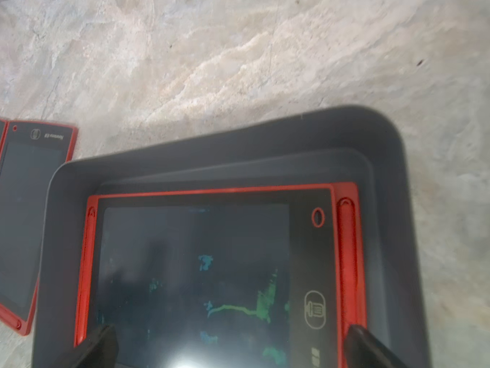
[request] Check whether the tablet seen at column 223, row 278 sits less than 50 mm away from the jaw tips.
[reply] No.
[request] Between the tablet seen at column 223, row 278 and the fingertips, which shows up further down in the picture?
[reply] The fingertips.
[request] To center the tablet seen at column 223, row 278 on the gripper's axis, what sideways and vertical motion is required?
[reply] Left 9 mm, then down 43 mm.
